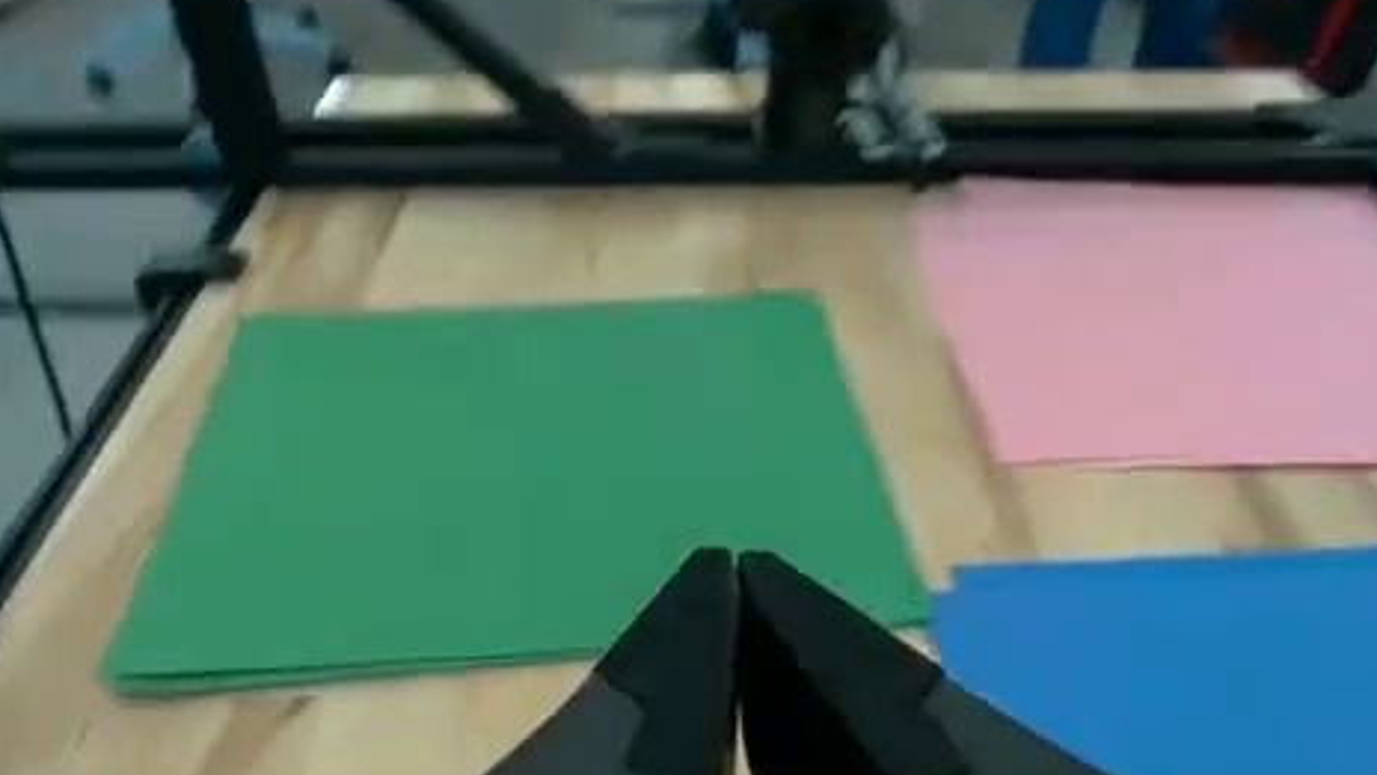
> Guess the length of the green sheet at [467, 470]. Report lengths in metres.
0.31 m
> The pink sheet at [1194, 325] is how far from the camera (metres)?
0.50 m
